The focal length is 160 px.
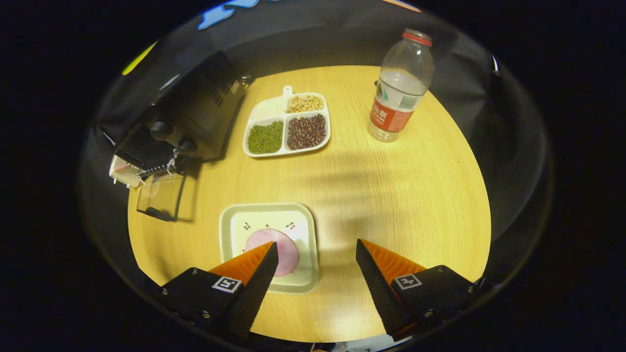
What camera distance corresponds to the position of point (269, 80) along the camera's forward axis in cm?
35.7

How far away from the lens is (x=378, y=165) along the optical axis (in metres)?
0.23

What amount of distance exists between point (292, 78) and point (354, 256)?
474 millimetres

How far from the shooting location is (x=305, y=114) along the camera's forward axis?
0.845ft

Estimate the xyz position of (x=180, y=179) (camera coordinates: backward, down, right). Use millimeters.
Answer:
(-268, 0, -311)

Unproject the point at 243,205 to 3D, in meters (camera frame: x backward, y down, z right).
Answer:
(-0.220, 0.045, -0.107)

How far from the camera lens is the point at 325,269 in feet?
0.59

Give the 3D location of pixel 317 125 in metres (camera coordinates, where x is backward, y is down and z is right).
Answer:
(-0.247, -0.101, 0.005)

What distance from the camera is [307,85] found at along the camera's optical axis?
32.0 cm

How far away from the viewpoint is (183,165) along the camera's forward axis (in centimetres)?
22.7

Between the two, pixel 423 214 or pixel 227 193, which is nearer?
pixel 423 214

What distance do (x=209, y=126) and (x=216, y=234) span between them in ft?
0.69

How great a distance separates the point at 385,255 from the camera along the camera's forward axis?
105 mm

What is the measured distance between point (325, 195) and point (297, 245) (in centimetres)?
8.8

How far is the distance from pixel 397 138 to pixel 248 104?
13.57 inches

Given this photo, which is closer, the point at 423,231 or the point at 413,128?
the point at 423,231

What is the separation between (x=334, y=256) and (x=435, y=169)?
22.9 cm

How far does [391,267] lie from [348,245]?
107 mm

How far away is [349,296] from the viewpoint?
0.524 feet

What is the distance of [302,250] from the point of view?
0.19 meters

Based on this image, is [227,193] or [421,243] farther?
[227,193]
